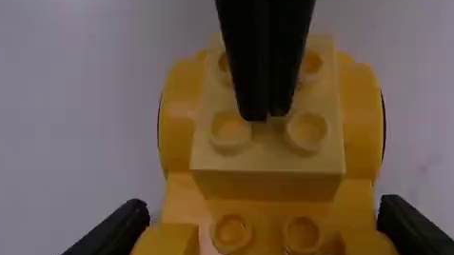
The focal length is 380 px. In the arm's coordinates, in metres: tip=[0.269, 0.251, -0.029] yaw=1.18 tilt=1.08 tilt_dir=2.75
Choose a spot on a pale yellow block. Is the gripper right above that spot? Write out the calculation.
Pale yellow block: at (269, 149)
Spot straight below the gripper: (267, 219)
Gap right in the image ≈ 0.001 m
Gap up in the image ≈ 0.004 m
Image right, in the arm's axes = (cos(yaw), sin(yaw)) = (cos(1.18), sin(1.18)) = (0.381, 0.925)
Image up, in the arm's axes = (-sin(yaw), cos(yaw)) = (-0.925, 0.381)
Move = gap right * image right + gap up * image up = 0.001 * (0.381, 0.925) + 0.004 * (-0.925, 0.381) = (-0.003, 0.002) m
Goal = tip + move = (0.269, 0.251) + (-0.003, 0.002) = (0.266, 0.253) m
Length of the move = sqrt((-0.003)^2 + 0.002^2) = 0.004 m
Lined up (within 0.02 m)? 0.004 < 0.02, so yes
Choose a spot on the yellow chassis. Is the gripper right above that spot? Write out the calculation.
Yellow chassis: at (269, 216)
Spot straight below the gripper: (267, 219)
Gap right in the image ≈ 0.001 m
Gap up in the image ≈ -0.004 m
Image right, in the arm's axes = (cos(yaw), sin(yaw)) = (cos(1.18), sin(1.18)) = (0.381, 0.925)
Image up, in the arm's axes = (-sin(yaw), cos(yaw)) = (-0.925, 0.381)
Move = gap right * image right + gap up * image up = 0.001 * (0.381, 0.925) + (-0.004) * (-0.925, 0.381) = (0.004, -0.001) m
Goal = tip + move = (0.269, 0.251) + (0.004, -0.001) = (0.273, 0.250) m
Length of the move = sqrt(0.004^2 + (-0.001)^2) = 0.004 m
Lined up (within 0.02 m)? 0.004 < 0.02, so yes
